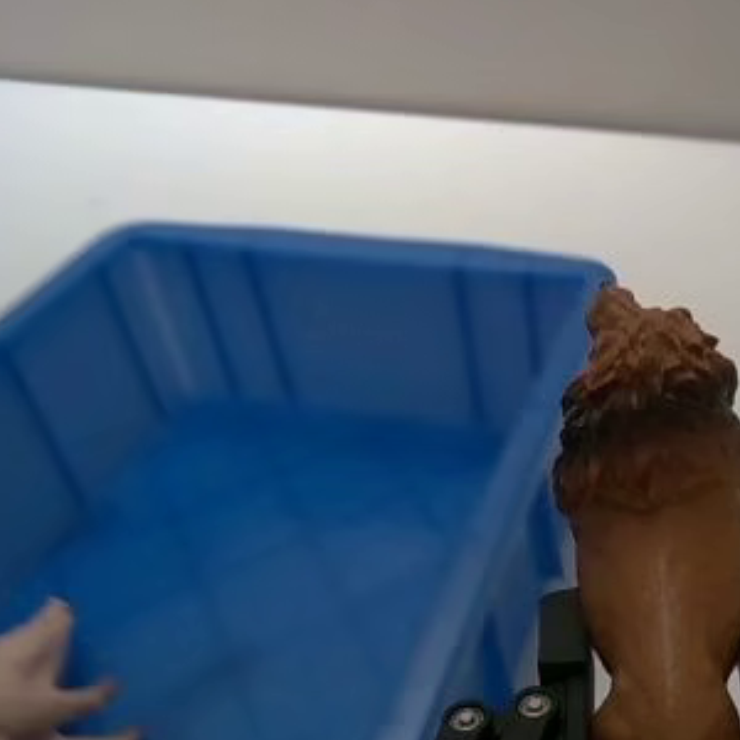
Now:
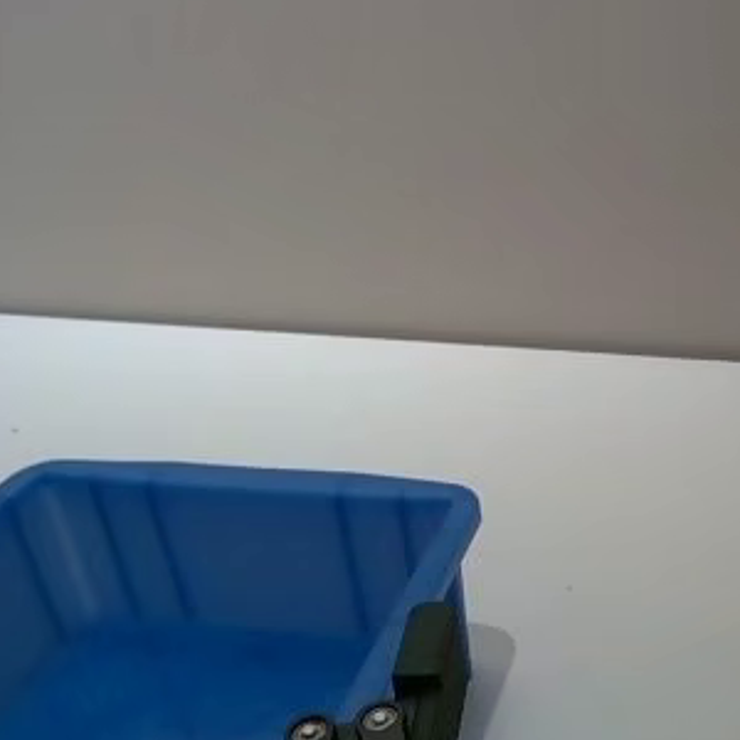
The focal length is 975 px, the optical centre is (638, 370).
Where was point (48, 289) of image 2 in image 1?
[119, 57]
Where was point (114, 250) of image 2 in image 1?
[187, 13]
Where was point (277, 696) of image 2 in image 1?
[390, 490]
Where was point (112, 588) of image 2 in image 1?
[210, 364]
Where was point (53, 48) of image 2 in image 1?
out of view
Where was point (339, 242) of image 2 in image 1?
[430, 7]
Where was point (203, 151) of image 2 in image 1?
out of view
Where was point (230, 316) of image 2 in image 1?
[312, 91]
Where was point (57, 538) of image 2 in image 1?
[151, 307]
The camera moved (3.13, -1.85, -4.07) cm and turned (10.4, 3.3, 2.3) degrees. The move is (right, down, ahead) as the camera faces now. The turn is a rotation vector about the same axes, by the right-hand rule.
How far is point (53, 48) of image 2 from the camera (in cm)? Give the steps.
In image 1: out of view, so can't triangulate
Depth by eye: about 57.6 cm
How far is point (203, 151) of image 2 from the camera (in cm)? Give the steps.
In image 1: out of view, so can't triangulate
Depth by eye: about 59.2 cm
